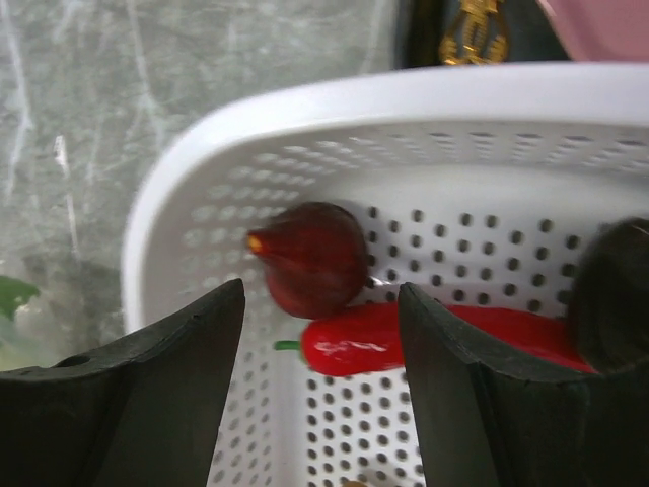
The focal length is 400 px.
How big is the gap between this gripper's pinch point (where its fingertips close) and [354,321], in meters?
0.039

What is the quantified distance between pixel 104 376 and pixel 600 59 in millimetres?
169

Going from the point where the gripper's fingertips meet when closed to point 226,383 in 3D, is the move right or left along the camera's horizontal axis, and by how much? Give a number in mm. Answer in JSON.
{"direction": "left", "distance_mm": 29}

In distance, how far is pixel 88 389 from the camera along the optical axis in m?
0.058

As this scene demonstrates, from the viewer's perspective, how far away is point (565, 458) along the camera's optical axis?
0.153 feet

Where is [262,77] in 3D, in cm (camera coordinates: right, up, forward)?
(-3.6, 8.3, 20.2)

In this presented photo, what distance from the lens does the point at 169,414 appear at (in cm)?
8.5

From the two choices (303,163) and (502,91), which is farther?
(303,163)

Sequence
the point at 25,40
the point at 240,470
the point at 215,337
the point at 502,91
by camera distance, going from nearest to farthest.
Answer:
the point at 502,91, the point at 215,337, the point at 240,470, the point at 25,40

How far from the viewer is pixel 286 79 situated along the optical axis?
7.76 inches

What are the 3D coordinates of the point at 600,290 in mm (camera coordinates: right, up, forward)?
(85, -16, 125)

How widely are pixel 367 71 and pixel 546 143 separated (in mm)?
98

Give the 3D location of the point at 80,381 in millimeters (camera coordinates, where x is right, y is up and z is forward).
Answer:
(-36, -20, 57)

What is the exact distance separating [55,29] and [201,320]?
0.250 m

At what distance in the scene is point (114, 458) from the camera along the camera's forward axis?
2.65 inches

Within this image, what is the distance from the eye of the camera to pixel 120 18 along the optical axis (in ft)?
0.741

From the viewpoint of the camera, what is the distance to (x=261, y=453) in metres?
0.226

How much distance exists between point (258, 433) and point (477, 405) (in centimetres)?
18.8

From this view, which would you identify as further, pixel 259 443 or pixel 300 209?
pixel 259 443

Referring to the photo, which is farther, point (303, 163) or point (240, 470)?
point (240, 470)

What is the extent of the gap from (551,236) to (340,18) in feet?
0.439

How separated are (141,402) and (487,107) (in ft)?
0.305

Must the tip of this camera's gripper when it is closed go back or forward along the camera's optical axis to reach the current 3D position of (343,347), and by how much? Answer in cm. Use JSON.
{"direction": "forward", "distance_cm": 3.1}

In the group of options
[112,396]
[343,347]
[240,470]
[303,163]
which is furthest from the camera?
[240,470]

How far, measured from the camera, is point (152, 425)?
0.078 m

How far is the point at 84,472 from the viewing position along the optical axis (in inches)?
2.46

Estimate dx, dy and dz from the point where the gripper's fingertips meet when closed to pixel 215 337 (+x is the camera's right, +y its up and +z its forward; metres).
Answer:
(-0.029, -0.010, -0.033)
